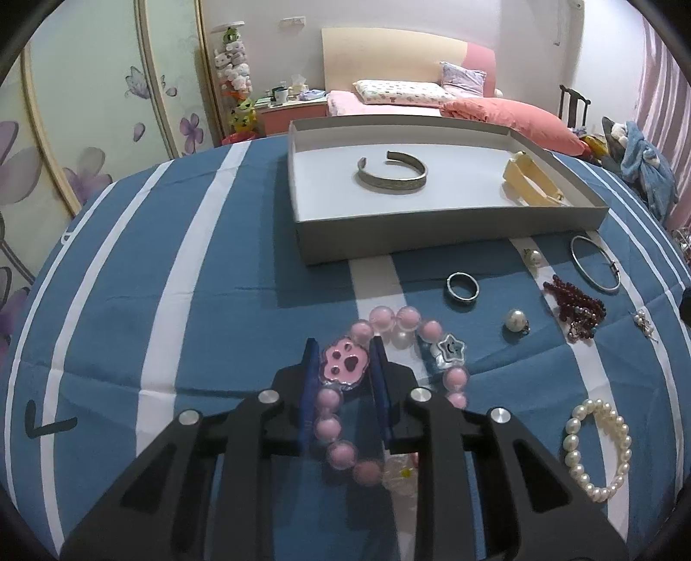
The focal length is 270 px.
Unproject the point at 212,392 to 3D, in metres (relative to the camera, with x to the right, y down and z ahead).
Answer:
(-0.066, 0.056, 0.113)

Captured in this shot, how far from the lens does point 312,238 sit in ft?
0.48

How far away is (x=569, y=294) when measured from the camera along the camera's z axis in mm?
136

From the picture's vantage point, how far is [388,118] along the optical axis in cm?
28.0

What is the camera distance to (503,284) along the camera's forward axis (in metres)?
0.15

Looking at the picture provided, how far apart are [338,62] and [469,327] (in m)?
2.11

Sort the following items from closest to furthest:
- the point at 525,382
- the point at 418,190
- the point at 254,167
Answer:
1. the point at 525,382
2. the point at 418,190
3. the point at 254,167

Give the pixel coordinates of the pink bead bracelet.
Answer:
(406, 319)

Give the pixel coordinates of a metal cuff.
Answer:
(392, 175)

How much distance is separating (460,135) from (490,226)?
0.709ft

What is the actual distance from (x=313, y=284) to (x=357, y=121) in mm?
231

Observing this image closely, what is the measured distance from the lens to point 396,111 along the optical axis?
4.280 feet

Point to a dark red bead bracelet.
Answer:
[577, 307]

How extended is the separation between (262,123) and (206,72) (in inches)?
25.79

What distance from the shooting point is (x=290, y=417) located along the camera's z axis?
0.226 ft

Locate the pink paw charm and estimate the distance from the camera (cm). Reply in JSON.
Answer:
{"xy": [344, 363], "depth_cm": 11.5}

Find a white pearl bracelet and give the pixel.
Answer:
(598,449)

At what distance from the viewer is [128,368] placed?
116 mm

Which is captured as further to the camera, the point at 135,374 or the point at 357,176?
the point at 357,176

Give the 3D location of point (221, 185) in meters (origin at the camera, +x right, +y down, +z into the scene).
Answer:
(-0.127, -0.099, 0.240)

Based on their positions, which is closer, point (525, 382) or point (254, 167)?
point (525, 382)

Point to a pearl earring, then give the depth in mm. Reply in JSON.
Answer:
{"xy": [516, 322], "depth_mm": 126}

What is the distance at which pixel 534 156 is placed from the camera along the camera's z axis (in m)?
0.27
